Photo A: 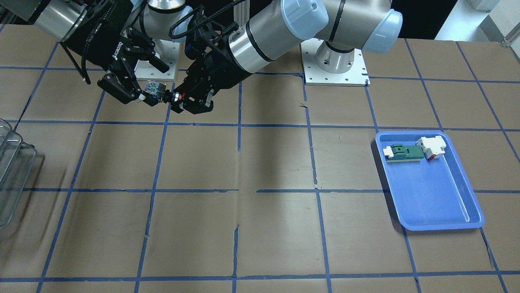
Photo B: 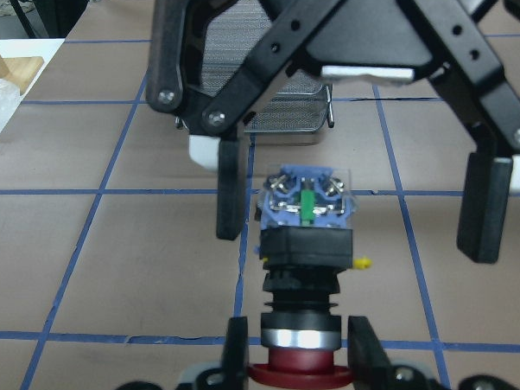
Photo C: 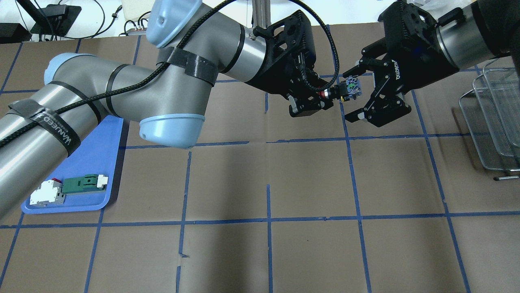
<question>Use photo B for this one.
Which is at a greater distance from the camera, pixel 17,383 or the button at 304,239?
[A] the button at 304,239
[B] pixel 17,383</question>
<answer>B</answer>
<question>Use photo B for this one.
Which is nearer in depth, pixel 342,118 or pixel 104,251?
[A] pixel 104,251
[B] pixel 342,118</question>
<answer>A</answer>
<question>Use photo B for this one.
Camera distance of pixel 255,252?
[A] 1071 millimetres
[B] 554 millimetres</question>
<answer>B</answer>
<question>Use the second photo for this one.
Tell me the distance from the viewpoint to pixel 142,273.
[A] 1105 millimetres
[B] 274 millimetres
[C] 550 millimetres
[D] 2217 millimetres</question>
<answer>C</answer>
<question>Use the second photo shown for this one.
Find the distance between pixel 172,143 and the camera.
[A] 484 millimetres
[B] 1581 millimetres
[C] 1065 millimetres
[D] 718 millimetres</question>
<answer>D</answer>
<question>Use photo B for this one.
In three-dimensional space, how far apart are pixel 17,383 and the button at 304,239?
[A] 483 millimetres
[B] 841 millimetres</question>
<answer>A</answer>
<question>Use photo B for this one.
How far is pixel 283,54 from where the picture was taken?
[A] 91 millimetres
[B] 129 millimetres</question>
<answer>B</answer>
